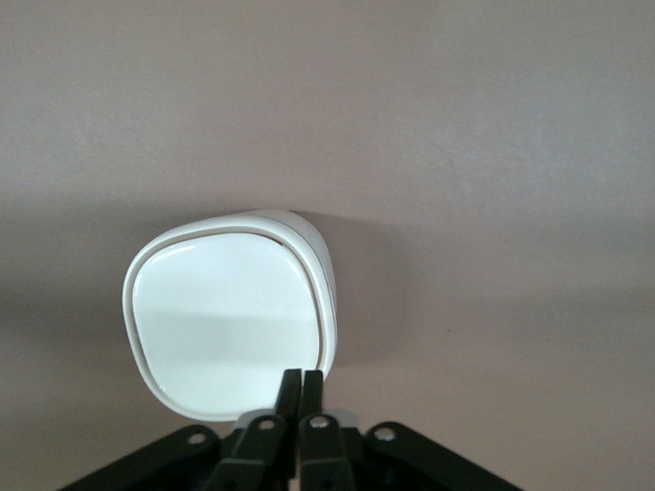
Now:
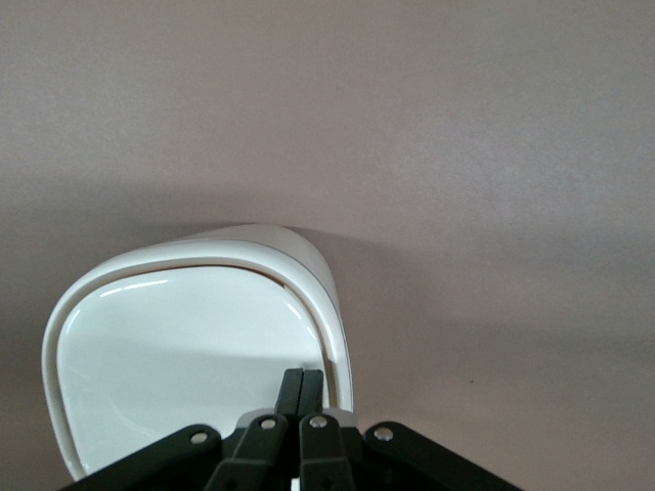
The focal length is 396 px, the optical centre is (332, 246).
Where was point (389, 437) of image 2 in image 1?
on the gripper
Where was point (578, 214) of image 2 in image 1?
[528, 187]
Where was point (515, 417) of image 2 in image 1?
[487, 360]
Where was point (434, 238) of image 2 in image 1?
[409, 214]
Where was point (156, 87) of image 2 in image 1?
[182, 106]
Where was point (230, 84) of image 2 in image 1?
[240, 100]
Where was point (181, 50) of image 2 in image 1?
[201, 76]
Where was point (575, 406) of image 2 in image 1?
[537, 349]
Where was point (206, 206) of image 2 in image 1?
[226, 197]
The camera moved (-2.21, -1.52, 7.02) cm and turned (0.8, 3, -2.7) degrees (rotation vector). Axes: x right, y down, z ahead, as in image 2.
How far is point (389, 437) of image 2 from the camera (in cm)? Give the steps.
Match in image 1: it moves with the camera, so can't triangulate
Depth ≈ 10.0 cm
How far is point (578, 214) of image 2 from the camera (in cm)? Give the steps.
Match in image 1: (528, 187)
Lens distortion: small
Corrected for the turn = (528, 187) rotated by (-0.8, -3, 2.7) degrees = (505, 203)
Parallax in x = 505 − 578 = -73 px
Pixels from centre = 505 − 332 = 173 px
Depth = (focal length × move right − pixels from centre × move ahead) / parallax = (396 × (-2.21) − 173 × 7.02) / (-73) = (-875.16 − 1214.46) / (-73) = -2089.62 / (-73) = 28.6 cm
